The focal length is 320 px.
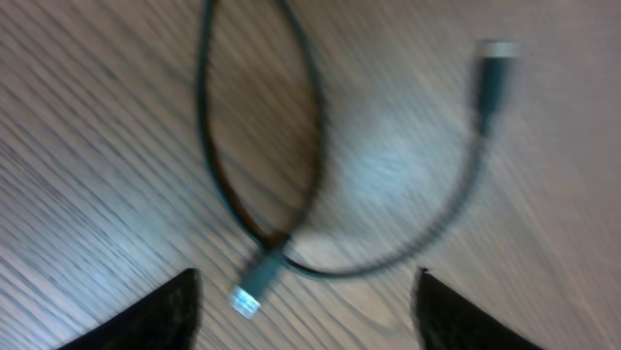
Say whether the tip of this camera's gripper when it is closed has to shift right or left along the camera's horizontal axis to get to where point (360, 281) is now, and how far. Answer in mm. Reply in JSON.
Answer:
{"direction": "right", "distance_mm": 27}

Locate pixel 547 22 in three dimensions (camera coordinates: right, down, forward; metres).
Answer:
(0.107, -0.069, 0.142)

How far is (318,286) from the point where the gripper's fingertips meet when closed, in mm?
77

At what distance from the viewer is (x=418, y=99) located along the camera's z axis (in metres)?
0.146

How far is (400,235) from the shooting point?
0.164 metres

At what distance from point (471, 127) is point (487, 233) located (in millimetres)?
59

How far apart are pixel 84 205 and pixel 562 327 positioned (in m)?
0.272

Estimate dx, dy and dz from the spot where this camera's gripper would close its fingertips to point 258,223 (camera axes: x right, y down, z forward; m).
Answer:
(-0.025, -0.010, 0.061)

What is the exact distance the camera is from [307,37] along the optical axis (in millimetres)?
136

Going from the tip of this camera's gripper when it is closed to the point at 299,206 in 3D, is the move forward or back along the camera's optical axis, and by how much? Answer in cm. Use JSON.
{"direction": "forward", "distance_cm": 6.0}

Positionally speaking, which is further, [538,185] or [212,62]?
[538,185]

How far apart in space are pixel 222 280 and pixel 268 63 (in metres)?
0.110

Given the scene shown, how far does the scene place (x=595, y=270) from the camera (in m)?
0.179

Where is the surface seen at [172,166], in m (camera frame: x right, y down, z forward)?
(-0.065, -0.004, 0.146)

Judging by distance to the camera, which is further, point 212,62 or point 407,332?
point 407,332

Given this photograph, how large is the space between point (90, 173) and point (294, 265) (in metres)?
0.106

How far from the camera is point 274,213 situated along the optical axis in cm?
15.6

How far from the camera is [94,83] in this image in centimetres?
13.5

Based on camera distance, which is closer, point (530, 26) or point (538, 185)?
point (530, 26)

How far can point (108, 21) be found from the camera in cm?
12.9

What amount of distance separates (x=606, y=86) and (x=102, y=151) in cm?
24.0

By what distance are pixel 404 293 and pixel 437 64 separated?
0.119 metres

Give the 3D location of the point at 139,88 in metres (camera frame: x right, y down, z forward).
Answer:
(-0.075, -0.038, 0.137)

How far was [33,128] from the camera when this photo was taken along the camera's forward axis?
13.8 cm

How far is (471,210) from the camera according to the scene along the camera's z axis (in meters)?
0.163
